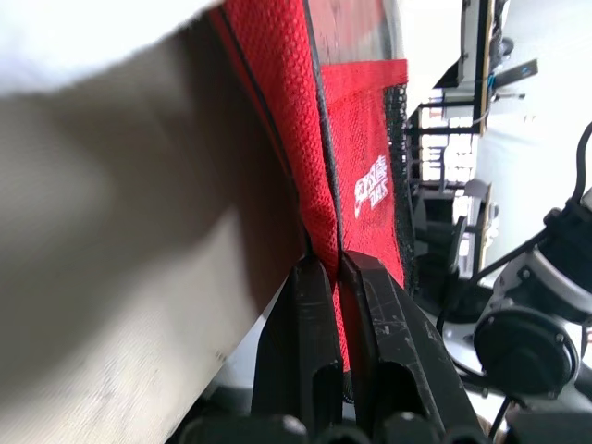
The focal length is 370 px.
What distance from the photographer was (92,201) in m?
0.086

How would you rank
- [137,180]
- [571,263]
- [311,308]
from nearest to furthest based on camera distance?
[311,308] < [137,180] < [571,263]

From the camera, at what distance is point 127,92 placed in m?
0.089

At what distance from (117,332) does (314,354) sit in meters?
0.063

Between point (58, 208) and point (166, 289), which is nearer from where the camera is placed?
point (58, 208)

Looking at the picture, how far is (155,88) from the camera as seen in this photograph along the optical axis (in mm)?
95

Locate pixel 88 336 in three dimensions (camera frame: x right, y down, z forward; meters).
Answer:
(-0.052, 0.028, 0.091)

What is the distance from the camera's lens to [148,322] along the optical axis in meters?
0.106

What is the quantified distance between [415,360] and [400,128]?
0.646ft

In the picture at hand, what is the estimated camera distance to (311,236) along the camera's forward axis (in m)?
0.089

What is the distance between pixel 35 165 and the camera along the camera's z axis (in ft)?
0.246

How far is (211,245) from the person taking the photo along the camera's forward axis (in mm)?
123

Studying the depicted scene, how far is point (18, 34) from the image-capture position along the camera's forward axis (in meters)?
0.073

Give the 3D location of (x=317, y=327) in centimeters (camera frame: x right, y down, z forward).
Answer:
(0.4, 1.8, 6.5)

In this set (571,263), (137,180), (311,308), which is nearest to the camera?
(311,308)

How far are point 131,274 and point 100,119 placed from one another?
40 millimetres

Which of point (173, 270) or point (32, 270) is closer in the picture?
point (32, 270)

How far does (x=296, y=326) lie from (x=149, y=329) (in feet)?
0.199

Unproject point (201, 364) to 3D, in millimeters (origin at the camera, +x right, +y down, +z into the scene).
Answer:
(-33, 49, 127)

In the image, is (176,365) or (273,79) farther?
(176,365)

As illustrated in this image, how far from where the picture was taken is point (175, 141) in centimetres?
10.2

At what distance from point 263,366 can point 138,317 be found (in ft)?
0.186
